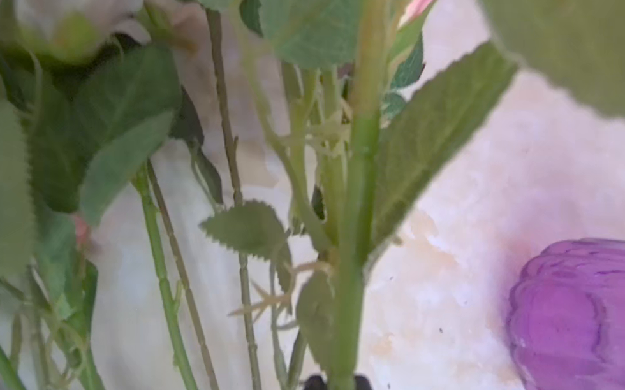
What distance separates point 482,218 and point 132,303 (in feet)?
0.693

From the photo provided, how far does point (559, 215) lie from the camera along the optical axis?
29.4 cm

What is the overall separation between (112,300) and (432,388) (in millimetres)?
180

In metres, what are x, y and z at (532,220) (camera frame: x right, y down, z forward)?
(0.151, 0.016, 0.288)

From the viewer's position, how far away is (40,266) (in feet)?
0.539

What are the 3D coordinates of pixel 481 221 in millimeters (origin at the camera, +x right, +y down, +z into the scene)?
(111, 16, 278)

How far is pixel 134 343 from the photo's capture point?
0.726 ft

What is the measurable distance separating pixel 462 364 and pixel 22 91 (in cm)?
25.6

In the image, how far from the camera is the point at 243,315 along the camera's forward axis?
234 mm

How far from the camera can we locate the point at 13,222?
5.88 inches

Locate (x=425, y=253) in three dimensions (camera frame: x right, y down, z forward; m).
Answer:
(0.071, 0.033, 0.266)

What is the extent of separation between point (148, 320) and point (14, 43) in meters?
0.131

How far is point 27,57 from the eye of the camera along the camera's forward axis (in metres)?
0.160

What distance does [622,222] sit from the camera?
0.307 m

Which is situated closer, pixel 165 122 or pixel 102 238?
pixel 165 122

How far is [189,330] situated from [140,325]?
0.076 ft

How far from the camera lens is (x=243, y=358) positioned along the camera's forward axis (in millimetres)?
232

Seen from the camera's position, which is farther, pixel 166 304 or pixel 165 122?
pixel 166 304

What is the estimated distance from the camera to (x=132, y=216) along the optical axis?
22.9 centimetres

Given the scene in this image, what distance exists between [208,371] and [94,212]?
3.96 inches

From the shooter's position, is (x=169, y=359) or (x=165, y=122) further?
(x=169, y=359)
